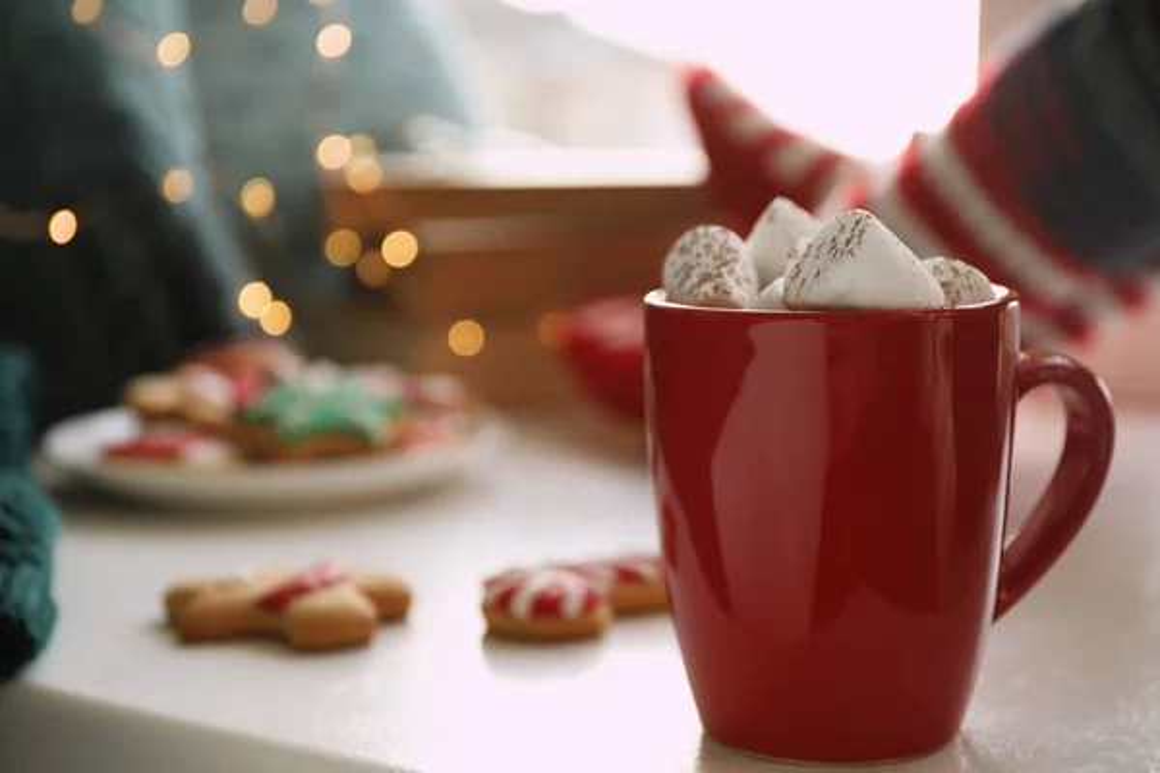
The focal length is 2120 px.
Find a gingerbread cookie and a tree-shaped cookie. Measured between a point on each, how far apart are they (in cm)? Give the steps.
Gingerbread cookie: at (289, 607), depth ~ 69.2 cm
Tree-shaped cookie: at (316, 418), depth ~ 86.9 cm
Difference across the image ~ 6.1 cm
Depth difference = 86.9 - 69.2 = 17.7 cm
Straight-line distance = sqrt(difference across the image**2 + depth difference**2) = sqrt(6.1**2 + 17.7**2) = 18.7 cm
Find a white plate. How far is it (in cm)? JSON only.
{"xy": [254, 478], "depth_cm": 84.1}
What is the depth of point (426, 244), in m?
1.060
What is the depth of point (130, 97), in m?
0.969
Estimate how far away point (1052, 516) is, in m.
0.627
